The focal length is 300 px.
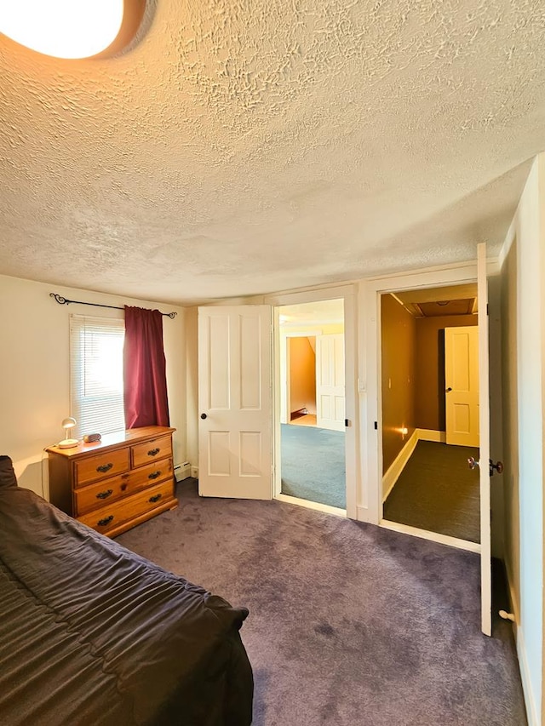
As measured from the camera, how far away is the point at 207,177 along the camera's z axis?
1.15m

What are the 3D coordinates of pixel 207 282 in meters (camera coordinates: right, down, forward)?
(-0.60, -0.74, 2.80)

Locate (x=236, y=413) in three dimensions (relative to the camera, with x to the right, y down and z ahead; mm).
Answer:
(-394, 547, 3311)

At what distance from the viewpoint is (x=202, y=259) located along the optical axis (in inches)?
83.0

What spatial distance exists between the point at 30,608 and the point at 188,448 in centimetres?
290

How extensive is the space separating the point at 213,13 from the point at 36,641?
176cm

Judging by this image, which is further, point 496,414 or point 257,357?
point 257,357

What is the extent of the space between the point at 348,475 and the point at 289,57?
2.88m

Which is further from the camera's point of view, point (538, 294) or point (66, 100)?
point (538, 294)

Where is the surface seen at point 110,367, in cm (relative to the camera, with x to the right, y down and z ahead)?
(-170, 4, 319)

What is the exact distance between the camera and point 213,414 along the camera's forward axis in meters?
3.37

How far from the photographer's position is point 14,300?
2494mm

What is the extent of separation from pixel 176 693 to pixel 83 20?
5.31ft

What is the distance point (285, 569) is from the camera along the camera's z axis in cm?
215

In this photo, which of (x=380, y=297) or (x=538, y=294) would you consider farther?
(x=380, y=297)

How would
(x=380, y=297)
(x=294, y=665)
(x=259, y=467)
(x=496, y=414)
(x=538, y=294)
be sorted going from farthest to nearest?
(x=259, y=467), (x=380, y=297), (x=496, y=414), (x=294, y=665), (x=538, y=294)

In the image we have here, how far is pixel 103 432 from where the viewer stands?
3.13 metres

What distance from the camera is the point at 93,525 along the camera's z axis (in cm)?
247

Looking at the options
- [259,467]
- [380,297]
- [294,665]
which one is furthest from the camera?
[259,467]

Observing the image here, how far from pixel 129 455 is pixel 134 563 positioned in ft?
5.21

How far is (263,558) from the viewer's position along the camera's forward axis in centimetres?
228

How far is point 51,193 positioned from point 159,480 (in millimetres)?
2594

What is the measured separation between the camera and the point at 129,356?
329 centimetres
